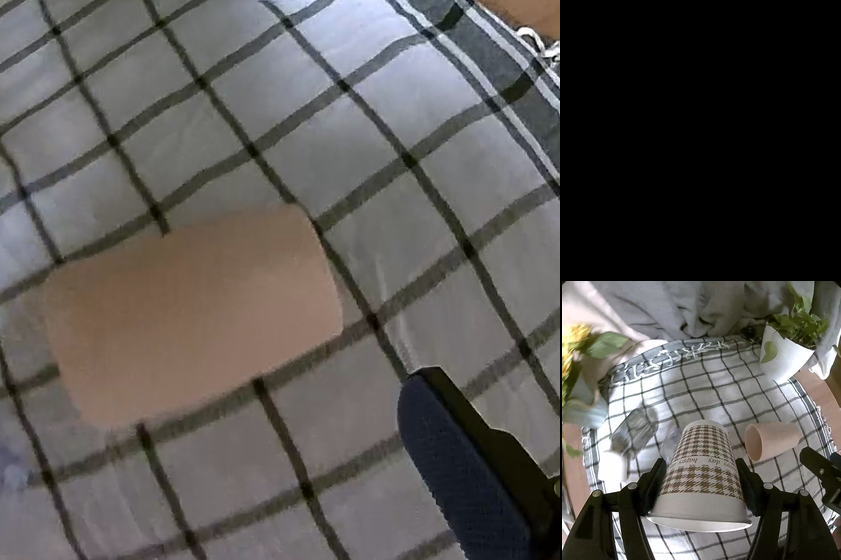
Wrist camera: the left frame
[INFO] distance from camera to the spot at pixel (2, 555): 243 millimeters
[INFO] distance from camera to the pink cup at (190, 317): 199 millimeters
[INFO] distance from camera to the spot at pixel (282, 375): 253 millimeters
